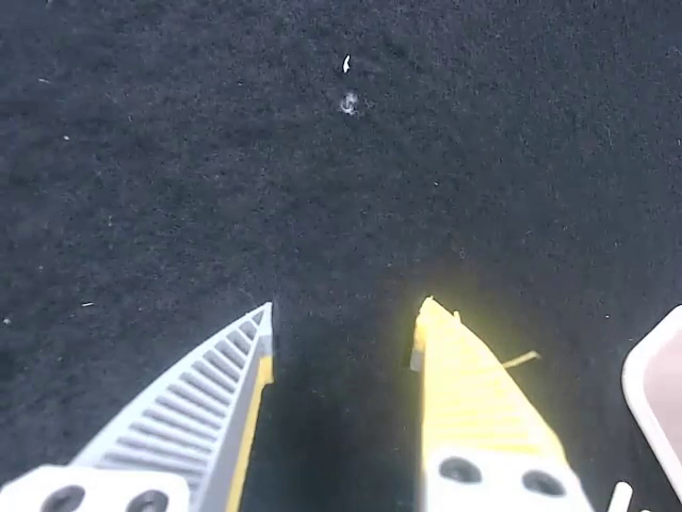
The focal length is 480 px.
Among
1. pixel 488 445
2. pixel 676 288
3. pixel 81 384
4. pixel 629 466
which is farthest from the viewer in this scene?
pixel 676 288

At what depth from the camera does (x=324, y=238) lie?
173mm

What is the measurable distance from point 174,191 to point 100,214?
2.3cm

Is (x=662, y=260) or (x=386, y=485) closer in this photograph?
(x=386, y=485)

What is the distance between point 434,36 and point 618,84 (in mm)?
109

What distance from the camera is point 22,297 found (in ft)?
0.453

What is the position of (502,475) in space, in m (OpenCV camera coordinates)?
(0.026, 0.034, 0.074)

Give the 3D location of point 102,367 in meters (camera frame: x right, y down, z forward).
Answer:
(-0.066, 0.034, 0.141)

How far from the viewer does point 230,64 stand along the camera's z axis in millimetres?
175

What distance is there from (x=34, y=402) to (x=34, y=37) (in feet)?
0.367

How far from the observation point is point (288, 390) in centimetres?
15.8

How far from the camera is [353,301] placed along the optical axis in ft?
0.564

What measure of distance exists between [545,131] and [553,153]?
1.1 centimetres

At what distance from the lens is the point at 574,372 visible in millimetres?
199

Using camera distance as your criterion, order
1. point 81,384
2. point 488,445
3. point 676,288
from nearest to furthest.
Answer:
point 488,445 → point 81,384 → point 676,288

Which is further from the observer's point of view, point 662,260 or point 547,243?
point 662,260

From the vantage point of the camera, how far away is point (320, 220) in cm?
17.4

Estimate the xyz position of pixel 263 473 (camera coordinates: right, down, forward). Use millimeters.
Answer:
(-20, 69, 150)

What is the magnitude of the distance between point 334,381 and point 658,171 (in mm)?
201

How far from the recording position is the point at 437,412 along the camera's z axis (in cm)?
9.3

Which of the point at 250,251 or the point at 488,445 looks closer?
the point at 488,445

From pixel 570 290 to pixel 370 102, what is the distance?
0.380 ft

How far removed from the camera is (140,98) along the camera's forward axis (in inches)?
6.35
